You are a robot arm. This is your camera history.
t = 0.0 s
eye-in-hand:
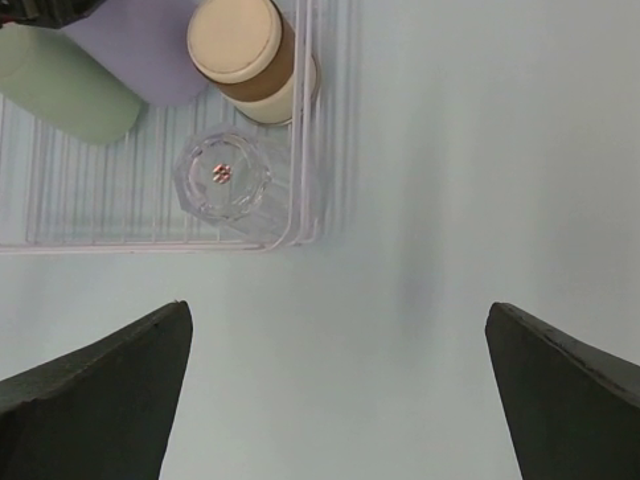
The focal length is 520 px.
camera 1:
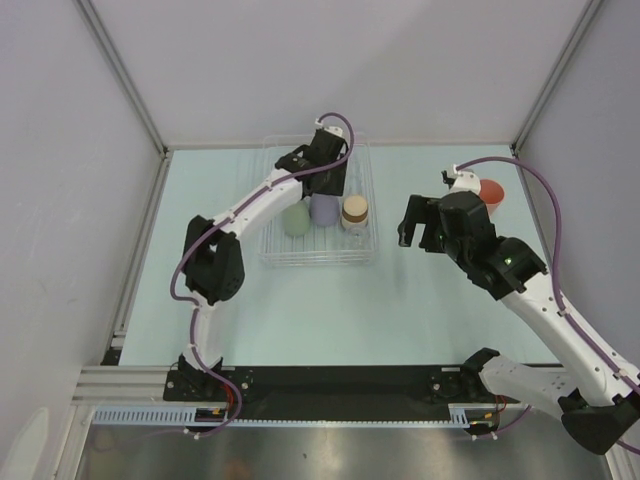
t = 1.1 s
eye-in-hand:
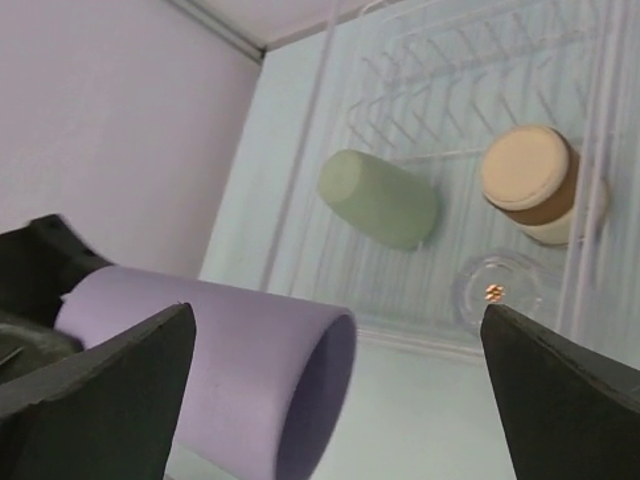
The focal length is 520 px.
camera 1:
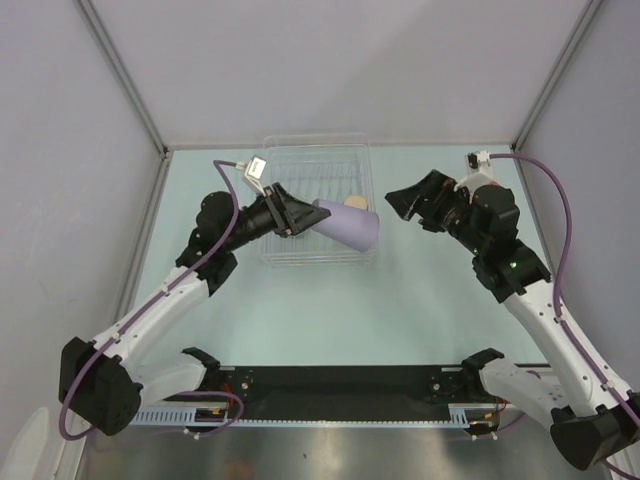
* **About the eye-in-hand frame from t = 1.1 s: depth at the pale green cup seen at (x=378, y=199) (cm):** 45.3
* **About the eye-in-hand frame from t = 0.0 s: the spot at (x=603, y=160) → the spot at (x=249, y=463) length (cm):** 35.6
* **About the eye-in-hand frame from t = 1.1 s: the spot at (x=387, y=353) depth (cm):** 52.6
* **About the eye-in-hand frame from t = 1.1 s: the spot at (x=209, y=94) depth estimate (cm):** 93.9
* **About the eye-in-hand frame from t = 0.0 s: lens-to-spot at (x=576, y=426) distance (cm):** 9.1
